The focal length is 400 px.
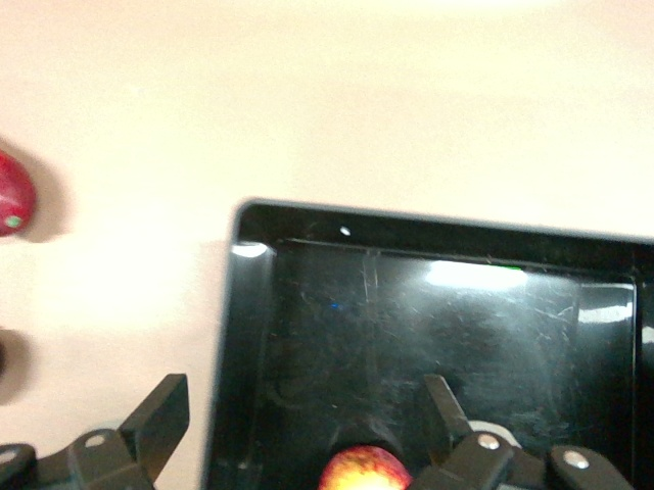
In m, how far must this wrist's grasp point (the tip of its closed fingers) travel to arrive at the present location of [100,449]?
0.080

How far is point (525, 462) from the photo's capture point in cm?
10.4

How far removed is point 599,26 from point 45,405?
581 millimetres

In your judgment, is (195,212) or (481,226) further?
(195,212)

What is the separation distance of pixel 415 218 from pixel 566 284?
0.183 m

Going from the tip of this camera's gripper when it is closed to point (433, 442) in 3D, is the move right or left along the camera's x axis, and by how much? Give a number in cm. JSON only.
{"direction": "right", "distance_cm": 4.6}

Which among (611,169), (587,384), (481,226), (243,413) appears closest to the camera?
(481,226)

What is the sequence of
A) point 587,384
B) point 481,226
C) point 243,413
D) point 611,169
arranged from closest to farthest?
1. point 481,226
2. point 243,413
3. point 587,384
4. point 611,169

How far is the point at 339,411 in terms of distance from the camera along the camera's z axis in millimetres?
318

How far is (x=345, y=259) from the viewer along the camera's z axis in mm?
331

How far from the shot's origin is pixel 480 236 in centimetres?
24.4

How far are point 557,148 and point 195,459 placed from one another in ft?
1.316

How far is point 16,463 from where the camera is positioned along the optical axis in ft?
0.312

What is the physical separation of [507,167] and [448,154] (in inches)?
2.04

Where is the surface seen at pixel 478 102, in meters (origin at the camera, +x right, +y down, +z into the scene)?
(0.130, -0.129, 0.346)

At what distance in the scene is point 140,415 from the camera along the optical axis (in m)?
0.120

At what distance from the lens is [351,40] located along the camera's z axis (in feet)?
1.168

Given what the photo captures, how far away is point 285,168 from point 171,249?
0.120 metres

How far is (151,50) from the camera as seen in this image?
0.360m

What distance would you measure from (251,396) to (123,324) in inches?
4.97

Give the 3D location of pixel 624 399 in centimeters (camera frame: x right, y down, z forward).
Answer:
(23.5, 12.0, 31.4)

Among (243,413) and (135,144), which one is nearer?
(243,413)

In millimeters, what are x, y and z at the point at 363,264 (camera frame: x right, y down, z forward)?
(27, 13, 330)

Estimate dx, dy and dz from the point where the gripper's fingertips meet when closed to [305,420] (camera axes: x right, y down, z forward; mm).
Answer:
(-10, 75, 154)

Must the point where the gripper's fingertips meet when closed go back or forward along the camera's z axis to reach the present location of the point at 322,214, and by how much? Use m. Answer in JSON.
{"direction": "forward", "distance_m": 0.074}

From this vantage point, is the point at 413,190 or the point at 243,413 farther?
the point at 413,190

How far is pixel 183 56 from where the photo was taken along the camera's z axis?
1.176 feet
